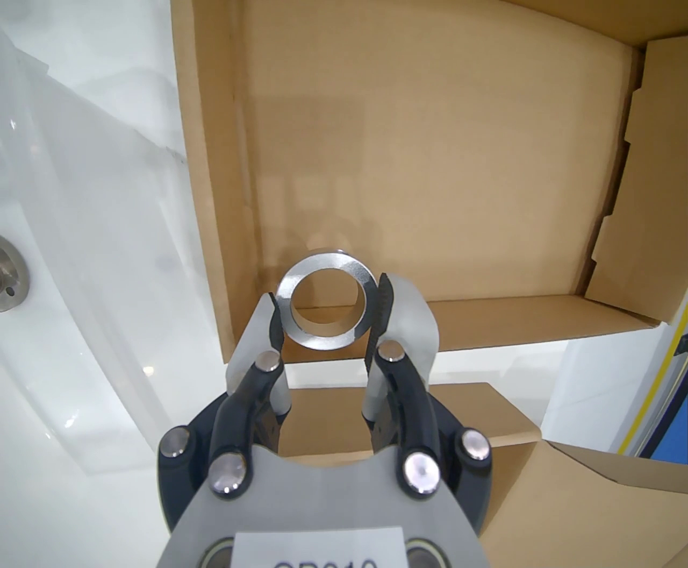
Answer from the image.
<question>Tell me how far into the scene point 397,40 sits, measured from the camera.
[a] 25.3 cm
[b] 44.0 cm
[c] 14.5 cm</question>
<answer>[c] 14.5 cm</answer>
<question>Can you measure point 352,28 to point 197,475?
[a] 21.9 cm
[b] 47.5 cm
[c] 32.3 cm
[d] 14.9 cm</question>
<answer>[a] 21.9 cm</answer>
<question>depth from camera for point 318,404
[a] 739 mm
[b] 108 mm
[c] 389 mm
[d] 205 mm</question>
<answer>[d] 205 mm</answer>
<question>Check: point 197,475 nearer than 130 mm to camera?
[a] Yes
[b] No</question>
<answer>[a] Yes</answer>
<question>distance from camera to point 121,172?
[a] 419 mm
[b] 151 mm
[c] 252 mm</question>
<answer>[b] 151 mm</answer>
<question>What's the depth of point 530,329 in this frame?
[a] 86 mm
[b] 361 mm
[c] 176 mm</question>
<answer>[c] 176 mm</answer>
